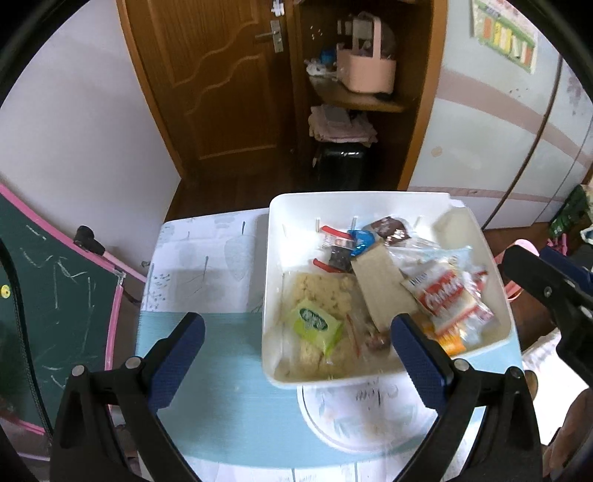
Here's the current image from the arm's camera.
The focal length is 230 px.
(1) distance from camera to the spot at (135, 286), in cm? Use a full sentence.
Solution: In camera coordinates, the spot at (135, 286) has a depth of 91.2 centimetres.
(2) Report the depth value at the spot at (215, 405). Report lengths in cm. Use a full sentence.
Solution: The range from the camera to the spot at (215, 405) is 24.4 centimetres.
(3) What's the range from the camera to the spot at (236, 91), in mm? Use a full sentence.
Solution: The depth of the spot at (236, 91) is 1001 millimetres.
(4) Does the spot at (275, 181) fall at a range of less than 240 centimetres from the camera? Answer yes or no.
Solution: Yes.
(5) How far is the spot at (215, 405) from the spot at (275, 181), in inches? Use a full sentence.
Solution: Measured point to point, the spot at (215, 405) and the spot at (275, 181) are 52.7 inches apart.
